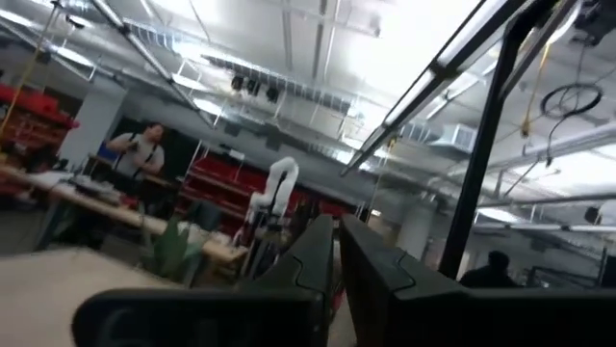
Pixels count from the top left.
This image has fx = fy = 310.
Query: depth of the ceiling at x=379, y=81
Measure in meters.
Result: Looks like 3.69 meters.
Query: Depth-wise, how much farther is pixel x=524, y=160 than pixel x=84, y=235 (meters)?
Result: Close to 0.93 meters.
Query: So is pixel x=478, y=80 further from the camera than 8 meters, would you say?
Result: No.
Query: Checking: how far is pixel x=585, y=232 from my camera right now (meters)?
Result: Looks like 4.70 meters.
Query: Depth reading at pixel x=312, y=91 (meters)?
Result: About 4.24 meters from the camera.
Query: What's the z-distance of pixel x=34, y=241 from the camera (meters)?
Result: It's roughly 2.68 meters from the lens.
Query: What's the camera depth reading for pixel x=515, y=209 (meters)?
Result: Pixel x=515, y=209 sits about 5.18 meters away.
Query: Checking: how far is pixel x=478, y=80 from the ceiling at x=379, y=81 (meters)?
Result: 1.07 meters or so.
